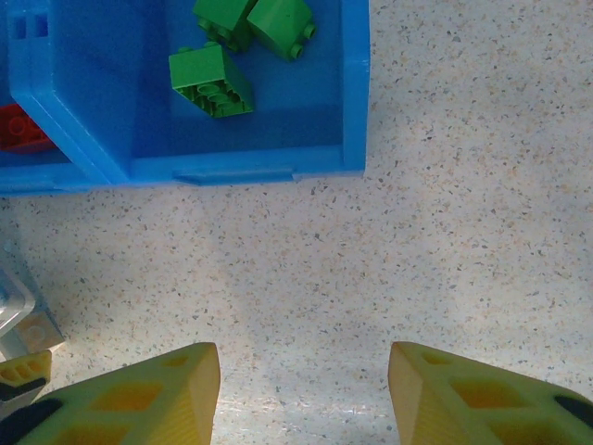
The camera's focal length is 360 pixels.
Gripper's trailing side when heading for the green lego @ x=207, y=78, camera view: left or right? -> right
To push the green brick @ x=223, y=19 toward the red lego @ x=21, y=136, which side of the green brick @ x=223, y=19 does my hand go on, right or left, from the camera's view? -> right
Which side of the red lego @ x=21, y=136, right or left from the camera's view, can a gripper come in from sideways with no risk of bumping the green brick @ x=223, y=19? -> left
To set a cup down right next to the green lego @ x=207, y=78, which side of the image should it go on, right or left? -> left
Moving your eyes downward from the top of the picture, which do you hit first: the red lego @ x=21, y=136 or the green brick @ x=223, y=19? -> the green brick
